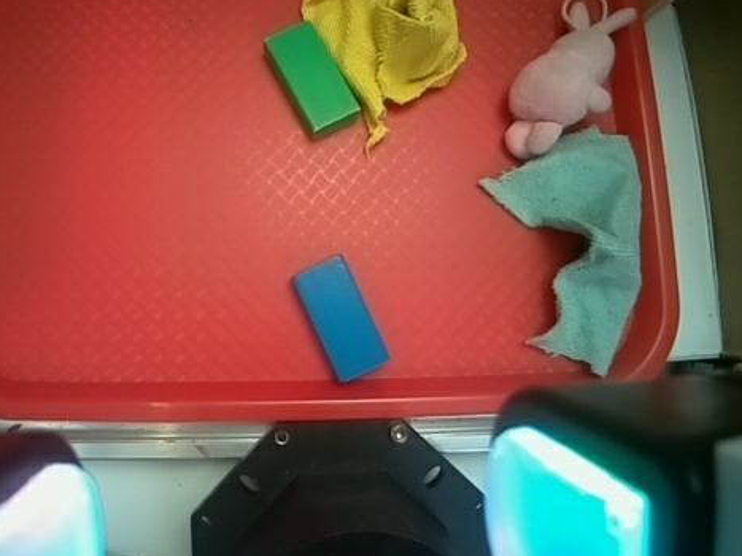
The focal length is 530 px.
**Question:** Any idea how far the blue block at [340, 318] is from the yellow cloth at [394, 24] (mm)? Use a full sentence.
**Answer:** The vector from the blue block at [340, 318] to the yellow cloth at [394, 24] has a length of 159 millimetres.

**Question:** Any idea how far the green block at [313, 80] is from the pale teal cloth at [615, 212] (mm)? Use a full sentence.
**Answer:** The vector from the green block at [313, 80] to the pale teal cloth at [615, 212] has a length of 178 millimetres.

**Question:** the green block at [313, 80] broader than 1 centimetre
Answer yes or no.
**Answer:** Yes.

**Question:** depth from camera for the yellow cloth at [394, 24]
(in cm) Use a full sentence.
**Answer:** The estimated depth of the yellow cloth at [394, 24] from the camera is 27.7 centimetres.

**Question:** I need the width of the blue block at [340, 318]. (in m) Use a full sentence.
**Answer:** A gripper closing on the blue block at [340, 318] needs an opening of about 0.030 metres.

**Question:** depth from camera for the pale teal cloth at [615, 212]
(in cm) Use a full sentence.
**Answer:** From the lens, the pale teal cloth at [615, 212] is about 27.3 centimetres away.

